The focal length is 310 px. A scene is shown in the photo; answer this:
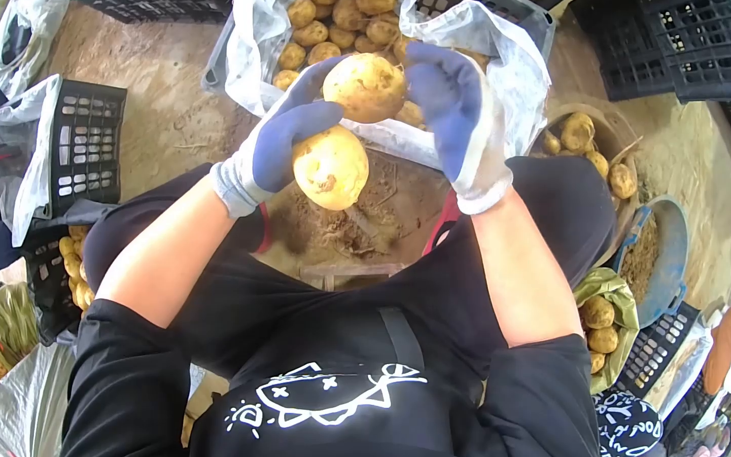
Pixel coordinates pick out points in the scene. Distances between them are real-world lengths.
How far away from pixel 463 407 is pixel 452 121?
24.6 centimetres

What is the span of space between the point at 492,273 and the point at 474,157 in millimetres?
134

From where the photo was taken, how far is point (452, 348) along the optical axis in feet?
1.307

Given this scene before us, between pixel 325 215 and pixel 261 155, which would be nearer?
pixel 261 155

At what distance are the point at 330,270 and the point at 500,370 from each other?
49.6 cm

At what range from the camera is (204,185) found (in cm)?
25.9

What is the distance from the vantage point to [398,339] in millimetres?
359

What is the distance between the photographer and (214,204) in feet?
0.856

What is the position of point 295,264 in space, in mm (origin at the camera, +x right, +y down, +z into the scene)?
(-170, 87, 743)

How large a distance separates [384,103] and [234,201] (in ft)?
0.523

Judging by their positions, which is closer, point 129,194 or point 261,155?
point 261,155

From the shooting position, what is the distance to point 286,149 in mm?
242

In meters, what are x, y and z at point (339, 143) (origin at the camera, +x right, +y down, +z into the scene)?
(-0.021, -0.069, 0.247)

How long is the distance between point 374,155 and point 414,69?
1.548 feet

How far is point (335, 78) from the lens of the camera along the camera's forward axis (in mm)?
233

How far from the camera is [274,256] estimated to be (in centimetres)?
74.4

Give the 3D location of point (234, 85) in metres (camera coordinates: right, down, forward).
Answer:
(-0.188, -0.207, 0.388)

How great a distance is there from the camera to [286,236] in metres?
0.734

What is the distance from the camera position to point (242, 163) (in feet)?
0.840

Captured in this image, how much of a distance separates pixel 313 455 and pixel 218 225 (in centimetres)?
21.8
